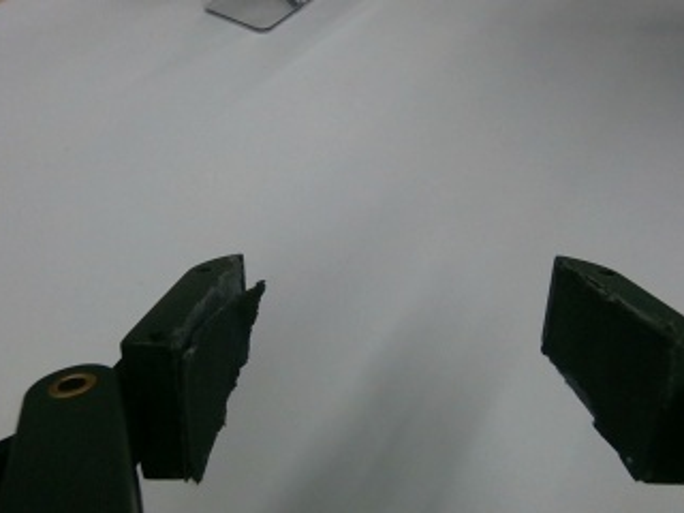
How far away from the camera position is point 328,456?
0.169 metres

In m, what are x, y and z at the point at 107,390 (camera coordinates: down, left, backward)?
(0.019, 0.034, -0.068)

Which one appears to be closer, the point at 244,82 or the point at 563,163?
the point at 563,163

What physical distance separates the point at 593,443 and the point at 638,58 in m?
0.267

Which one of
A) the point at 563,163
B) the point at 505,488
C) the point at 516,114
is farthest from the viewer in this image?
the point at 516,114

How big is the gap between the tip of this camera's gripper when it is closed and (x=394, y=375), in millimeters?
84

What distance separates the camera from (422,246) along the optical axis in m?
0.222

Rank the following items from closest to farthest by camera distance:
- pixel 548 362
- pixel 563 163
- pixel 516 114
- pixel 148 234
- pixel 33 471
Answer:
pixel 33 471 → pixel 548 362 → pixel 148 234 → pixel 563 163 → pixel 516 114

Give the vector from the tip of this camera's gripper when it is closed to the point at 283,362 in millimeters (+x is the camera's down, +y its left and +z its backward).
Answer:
(36, 37, -77)

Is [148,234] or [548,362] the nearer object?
[548,362]

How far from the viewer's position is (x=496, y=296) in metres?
0.206

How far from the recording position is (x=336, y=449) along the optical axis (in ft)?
0.560

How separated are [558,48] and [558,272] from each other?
0.935 feet

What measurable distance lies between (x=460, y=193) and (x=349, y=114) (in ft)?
0.275

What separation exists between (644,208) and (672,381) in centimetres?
20.6

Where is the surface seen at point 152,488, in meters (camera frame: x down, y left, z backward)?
(0.081, 0.066, -0.163)

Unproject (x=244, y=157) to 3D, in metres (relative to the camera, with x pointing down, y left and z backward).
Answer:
(-0.054, 0.053, -0.255)

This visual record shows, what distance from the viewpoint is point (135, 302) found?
0.205 metres

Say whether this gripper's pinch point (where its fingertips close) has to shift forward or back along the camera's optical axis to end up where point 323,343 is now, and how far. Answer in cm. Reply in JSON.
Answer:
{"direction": "forward", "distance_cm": 8.1}

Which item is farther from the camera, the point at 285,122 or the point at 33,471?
the point at 285,122

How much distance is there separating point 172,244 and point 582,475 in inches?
7.76

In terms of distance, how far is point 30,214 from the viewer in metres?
0.233

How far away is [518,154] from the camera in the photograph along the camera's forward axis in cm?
25.5

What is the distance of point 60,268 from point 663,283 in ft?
0.914

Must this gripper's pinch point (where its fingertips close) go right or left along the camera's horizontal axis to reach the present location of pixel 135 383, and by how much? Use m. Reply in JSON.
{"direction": "left", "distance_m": 0.044}

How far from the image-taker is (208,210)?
0.234 m

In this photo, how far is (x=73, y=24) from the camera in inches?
12.94
